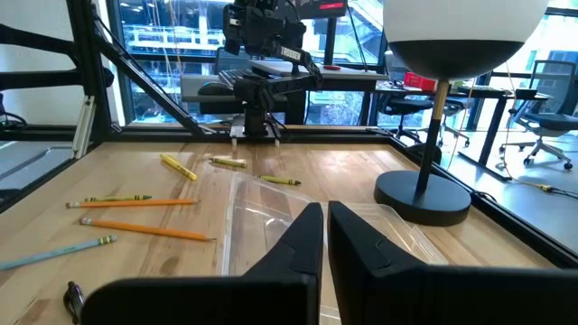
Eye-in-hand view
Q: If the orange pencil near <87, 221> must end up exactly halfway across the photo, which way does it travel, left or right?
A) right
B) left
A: A
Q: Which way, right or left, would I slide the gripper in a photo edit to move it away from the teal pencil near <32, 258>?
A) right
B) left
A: A
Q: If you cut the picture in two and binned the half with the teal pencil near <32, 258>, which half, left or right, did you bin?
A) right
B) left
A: B
